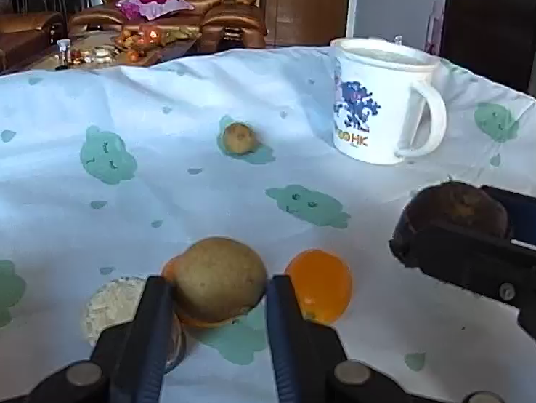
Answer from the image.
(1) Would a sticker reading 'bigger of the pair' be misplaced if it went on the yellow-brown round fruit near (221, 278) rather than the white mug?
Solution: yes
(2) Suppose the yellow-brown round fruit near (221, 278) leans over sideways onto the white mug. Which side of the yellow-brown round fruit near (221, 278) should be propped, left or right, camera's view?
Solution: right
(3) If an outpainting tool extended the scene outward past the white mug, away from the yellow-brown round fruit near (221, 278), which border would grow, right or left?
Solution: right
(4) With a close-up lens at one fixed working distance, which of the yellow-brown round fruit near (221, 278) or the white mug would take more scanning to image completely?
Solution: the white mug
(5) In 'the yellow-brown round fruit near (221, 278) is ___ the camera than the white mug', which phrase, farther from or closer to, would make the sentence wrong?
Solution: farther from
